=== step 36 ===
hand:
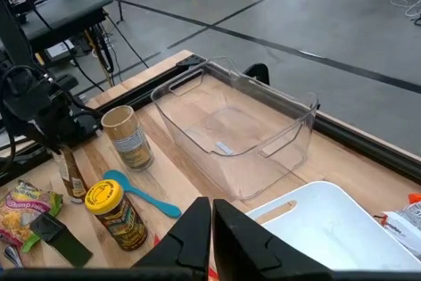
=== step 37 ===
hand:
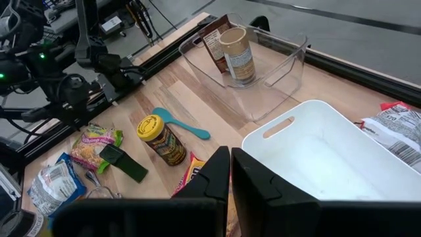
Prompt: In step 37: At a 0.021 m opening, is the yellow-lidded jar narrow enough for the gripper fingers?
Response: no

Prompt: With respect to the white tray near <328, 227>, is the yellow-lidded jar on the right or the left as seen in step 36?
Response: left

